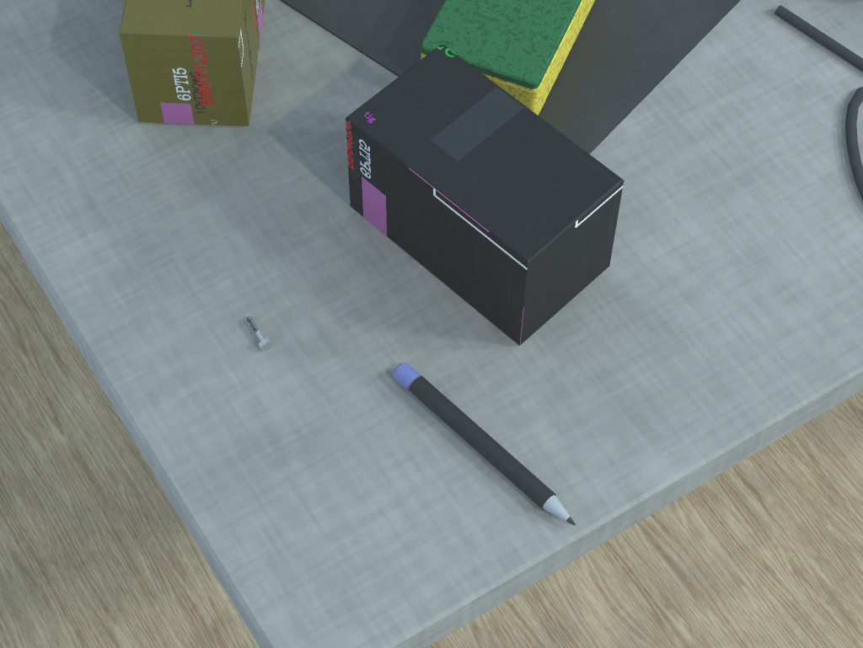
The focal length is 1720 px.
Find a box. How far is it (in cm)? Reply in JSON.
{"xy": [482, 191], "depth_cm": 82.5}
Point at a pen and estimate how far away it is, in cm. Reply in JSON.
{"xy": [480, 441], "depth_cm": 82.8}
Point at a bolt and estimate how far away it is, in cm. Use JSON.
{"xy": [264, 341], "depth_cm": 86.0}
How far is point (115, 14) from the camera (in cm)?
98.4
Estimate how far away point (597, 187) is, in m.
0.827
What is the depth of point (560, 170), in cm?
83.3
